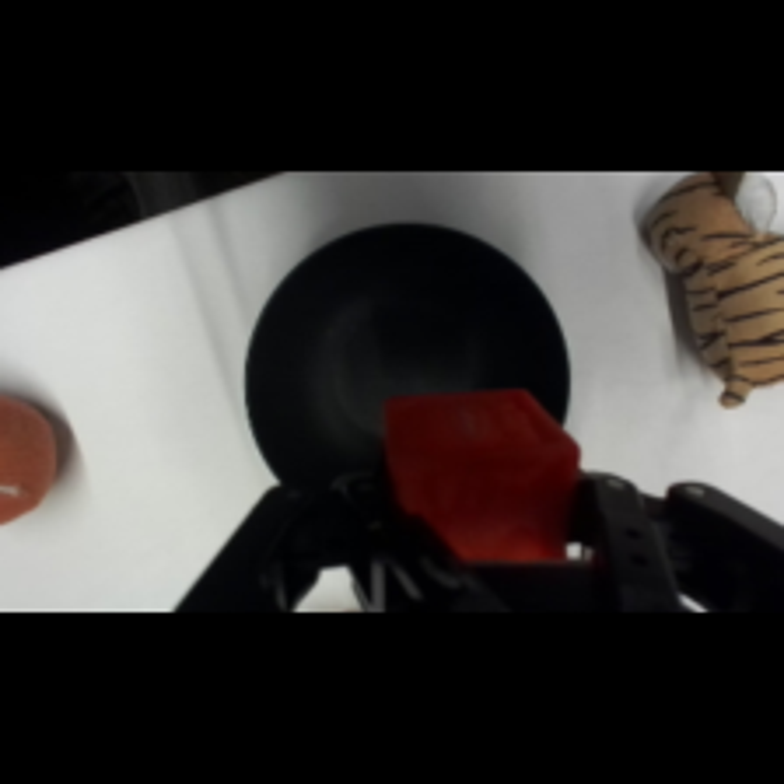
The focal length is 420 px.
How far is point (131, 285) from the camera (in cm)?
28.5
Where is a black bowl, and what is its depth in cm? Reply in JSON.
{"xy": [372, 316], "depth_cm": 28.1}
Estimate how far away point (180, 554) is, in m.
0.32
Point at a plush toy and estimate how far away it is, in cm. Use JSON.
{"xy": [29, 456], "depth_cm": 26.7}
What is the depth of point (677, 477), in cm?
29.5
